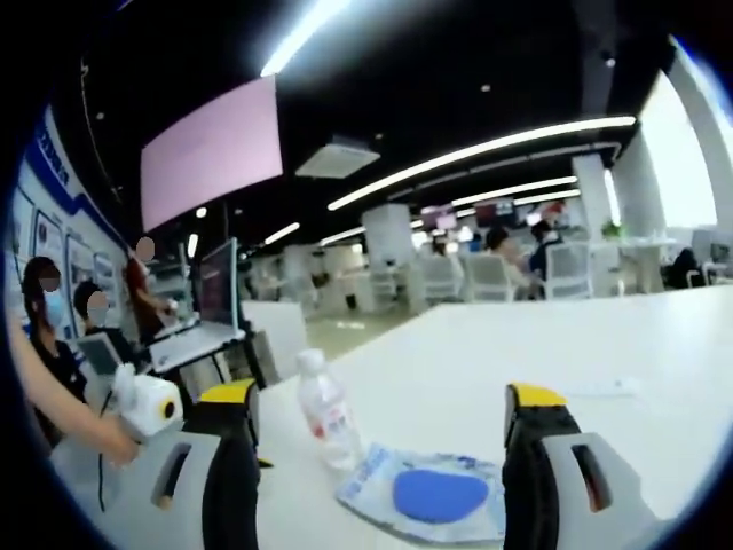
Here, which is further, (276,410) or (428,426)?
(276,410)

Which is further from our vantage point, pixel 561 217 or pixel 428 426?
pixel 561 217

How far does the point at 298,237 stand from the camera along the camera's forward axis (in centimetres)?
522.8

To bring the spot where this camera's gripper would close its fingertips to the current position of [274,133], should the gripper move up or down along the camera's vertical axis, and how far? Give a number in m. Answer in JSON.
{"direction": "up", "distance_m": 0.425}

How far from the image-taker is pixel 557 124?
7.731ft

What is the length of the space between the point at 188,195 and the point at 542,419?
0.823 metres

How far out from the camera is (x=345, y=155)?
2.918 meters

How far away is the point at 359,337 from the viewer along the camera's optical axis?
3.311m

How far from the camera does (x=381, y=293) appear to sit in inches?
172.88

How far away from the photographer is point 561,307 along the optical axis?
66.7 cm

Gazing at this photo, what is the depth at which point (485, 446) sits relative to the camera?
0.249 metres

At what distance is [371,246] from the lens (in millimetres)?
5301

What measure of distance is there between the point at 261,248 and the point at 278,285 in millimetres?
1010

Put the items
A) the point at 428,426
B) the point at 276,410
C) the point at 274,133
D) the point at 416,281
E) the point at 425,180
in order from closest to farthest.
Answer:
the point at 428,426 < the point at 276,410 < the point at 274,133 < the point at 416,281 < the point at 425,180

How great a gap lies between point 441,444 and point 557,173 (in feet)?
20.189

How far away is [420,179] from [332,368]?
5.183m

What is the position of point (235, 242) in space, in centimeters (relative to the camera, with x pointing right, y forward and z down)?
(-36.4, 53.7, -9.5)

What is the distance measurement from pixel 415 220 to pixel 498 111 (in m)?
3.423

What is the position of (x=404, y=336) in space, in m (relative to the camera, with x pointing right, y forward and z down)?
(0.089, 0.794, 0.189)

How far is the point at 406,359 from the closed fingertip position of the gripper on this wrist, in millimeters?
506

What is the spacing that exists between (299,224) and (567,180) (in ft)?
20.756

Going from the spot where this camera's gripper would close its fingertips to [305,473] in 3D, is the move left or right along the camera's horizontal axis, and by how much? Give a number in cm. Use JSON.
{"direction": "left", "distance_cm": 11.3}

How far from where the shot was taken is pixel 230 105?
1.527 ft

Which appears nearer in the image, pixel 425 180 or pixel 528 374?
pixel 528 374

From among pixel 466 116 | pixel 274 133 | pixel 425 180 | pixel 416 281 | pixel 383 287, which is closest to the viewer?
pixel 274 133

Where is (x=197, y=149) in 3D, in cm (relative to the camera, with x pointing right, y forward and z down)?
(-53.2, 48.8, -38.3)

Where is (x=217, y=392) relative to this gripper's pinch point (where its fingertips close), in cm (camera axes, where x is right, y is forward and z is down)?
(-8.1, -4.8, -0.7)
